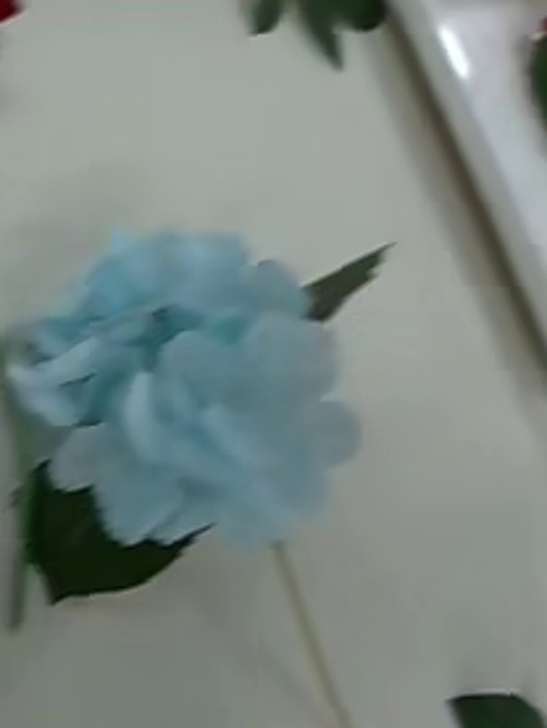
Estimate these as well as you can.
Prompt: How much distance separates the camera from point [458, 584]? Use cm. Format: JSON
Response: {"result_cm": 60.2}

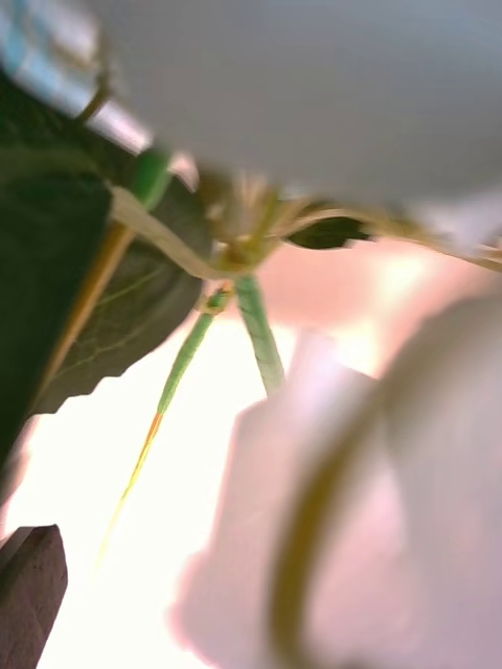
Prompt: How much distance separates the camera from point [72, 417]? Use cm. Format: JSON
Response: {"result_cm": 16.6}

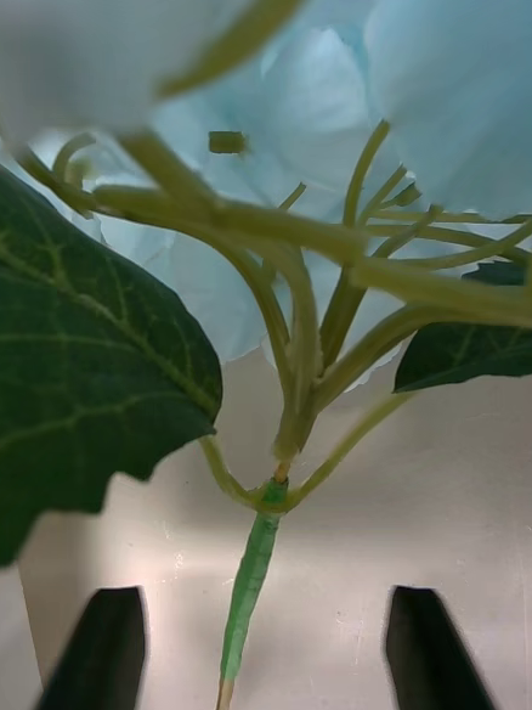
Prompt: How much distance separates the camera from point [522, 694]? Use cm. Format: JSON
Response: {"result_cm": 12.2}

